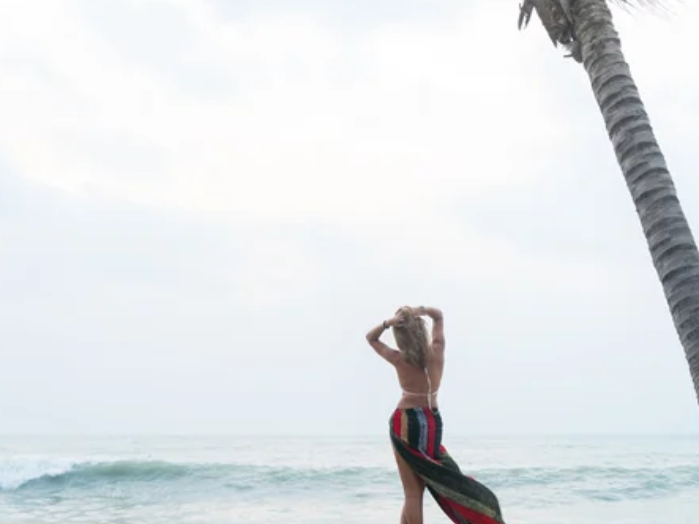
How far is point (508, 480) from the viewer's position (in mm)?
17385

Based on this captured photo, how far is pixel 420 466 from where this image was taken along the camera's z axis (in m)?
5.32

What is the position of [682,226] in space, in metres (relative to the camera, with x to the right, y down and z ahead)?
(2.12, -0.22, 4.81)

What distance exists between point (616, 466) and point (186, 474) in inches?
458

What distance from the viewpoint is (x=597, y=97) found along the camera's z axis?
5.60 m

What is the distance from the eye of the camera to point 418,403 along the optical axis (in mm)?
5389

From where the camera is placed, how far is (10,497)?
1599 cm

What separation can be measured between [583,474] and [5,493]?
14.0 m

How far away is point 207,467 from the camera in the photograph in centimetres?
1920

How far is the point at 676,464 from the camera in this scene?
20972 millimetres

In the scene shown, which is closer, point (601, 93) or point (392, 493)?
point (601, 93)

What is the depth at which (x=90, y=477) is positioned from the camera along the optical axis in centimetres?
1930

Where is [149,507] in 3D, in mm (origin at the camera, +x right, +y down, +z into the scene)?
(-3780, 4631, 13777)

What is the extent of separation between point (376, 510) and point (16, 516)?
6.23m

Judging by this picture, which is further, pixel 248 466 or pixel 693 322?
pixel 248 466

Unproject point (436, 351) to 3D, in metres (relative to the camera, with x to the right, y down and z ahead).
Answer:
(0.62, 0.64, 5.36)

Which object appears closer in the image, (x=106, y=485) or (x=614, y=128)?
(x=614, y=128)

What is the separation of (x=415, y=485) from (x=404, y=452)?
0.25m

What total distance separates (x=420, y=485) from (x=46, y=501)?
12.6 meters

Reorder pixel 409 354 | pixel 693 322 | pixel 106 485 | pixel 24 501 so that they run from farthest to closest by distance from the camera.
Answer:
pixel 106 485
pixel 24 501
pixel 409 354
pixel 693 322

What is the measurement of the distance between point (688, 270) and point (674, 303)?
222mm

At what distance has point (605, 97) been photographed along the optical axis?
549 cm

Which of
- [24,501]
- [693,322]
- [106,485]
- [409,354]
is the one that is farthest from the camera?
[106,485]
